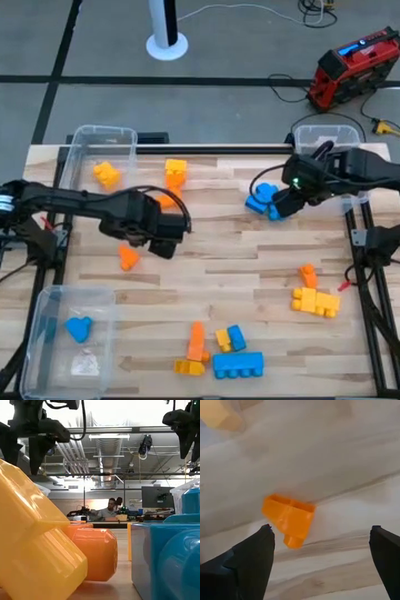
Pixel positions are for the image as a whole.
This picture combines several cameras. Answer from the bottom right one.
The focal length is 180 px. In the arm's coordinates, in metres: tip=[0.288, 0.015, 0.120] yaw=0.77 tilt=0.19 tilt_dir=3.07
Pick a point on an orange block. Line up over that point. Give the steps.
Orange block: pixel (289, 519)
Spot straight below the gripper: (327, 495)
Offset right in the image ≈ -0.044 m
Offset up in the image ≈ -0.024 m
Image right, in the arm's axes = (cos(yaw), sin(yaw)) = (cos(0.77), sin(0.77)) = (0.718, 0.696)
Image up, in the arm's axes = (-sin(yaw), cos(yaw)) = (-0.696, 0.718)
Move = offset right × image right + offset up × image up = -0.044 × (0.718, 0.696) + (-0.024) × (-0.696, 0.718) = (-0.015, -0.048) m
Target = tip + move = (0.288, 0.015) + (-0.015, -0.048) = (0.273, -0.033) m
Length of the move = √((-0.015)² + (-0.048)²) = 0.050 m
Lined up before the move (within 0.02 m)? 0.050 ≥ 0.02, so no
